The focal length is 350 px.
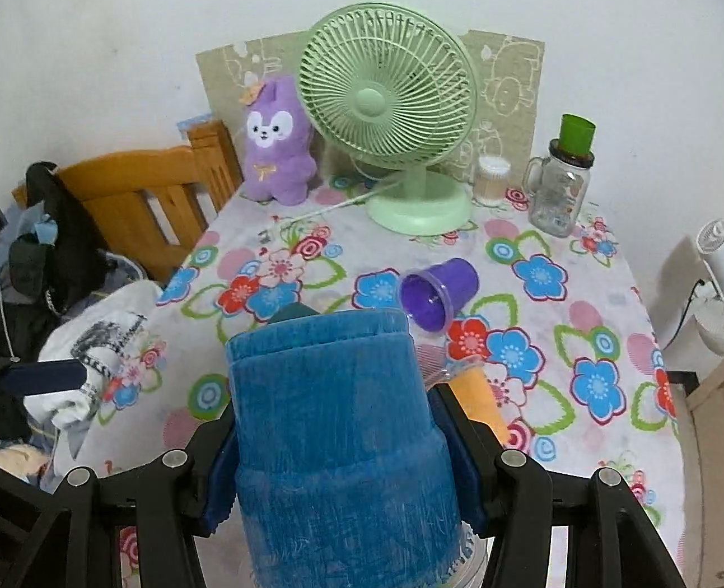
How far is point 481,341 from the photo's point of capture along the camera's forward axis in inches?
14.59

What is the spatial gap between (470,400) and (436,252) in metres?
0.26

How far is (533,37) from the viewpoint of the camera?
377 mm

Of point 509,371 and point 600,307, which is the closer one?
point 509,371

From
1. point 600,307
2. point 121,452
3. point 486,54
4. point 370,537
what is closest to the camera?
point 370,537

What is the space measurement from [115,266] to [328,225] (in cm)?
76.9

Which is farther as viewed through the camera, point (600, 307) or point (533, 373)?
point (600, 307)

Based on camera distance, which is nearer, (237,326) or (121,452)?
(121,452)

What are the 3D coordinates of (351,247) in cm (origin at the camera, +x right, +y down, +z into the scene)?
(-1.4, -6.7, 49.3)

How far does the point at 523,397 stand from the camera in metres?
0.32

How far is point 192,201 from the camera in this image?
71.2cm

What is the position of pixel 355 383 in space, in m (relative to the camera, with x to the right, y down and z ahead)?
(-0.001, 0.019, 0.073)

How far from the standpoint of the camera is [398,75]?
29.5 cm

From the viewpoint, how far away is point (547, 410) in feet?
1.00

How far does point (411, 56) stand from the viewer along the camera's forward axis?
276 mm

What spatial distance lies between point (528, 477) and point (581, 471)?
0.957 feet

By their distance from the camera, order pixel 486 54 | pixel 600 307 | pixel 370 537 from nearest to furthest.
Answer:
pixel 370 537 → pixel 600 307 → pixel 486 54

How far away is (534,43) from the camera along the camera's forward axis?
38.6 cm

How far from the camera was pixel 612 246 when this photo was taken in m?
0.47

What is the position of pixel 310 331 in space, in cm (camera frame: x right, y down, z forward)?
(-1.1, 0.8, 7.5)

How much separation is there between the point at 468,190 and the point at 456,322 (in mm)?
298

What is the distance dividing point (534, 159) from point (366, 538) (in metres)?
0.64

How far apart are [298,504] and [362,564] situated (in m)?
0.02
